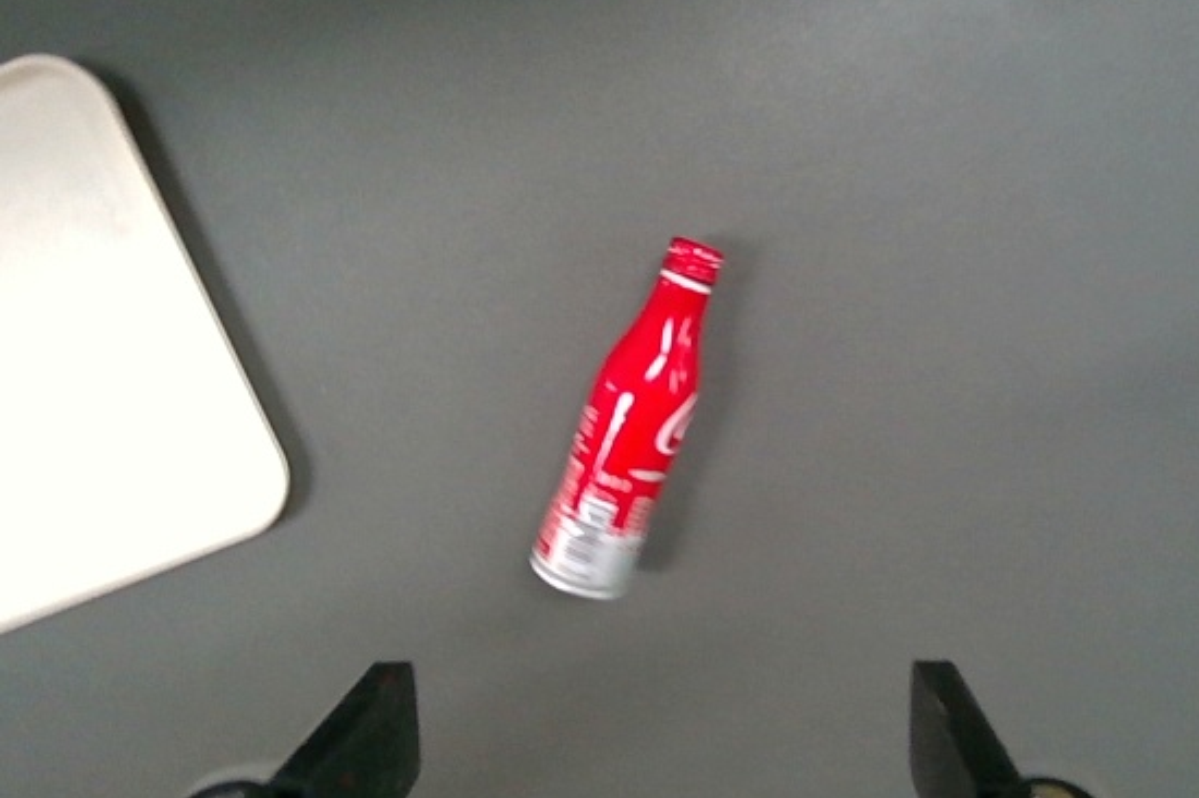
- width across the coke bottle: 5.1 cm
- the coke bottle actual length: 18.8 cm
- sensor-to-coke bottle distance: 40.9 cm
